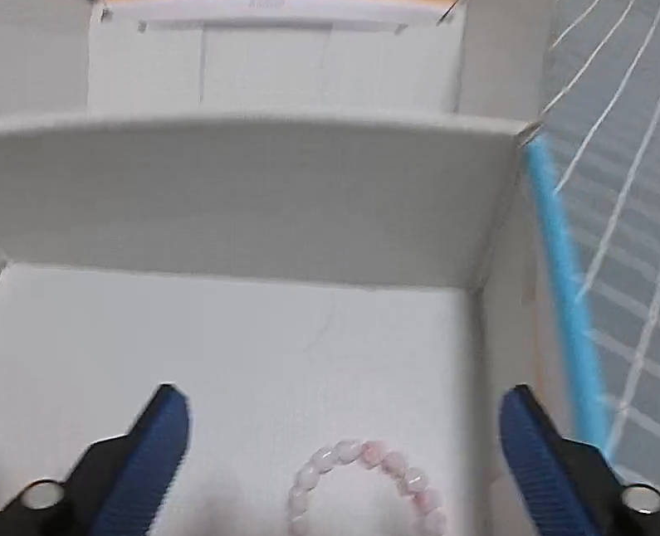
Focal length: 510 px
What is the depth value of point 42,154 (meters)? 0.229
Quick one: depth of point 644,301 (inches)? 11.3
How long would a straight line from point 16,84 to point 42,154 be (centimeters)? 14.6
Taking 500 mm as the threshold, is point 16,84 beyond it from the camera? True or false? false
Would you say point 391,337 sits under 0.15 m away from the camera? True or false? false
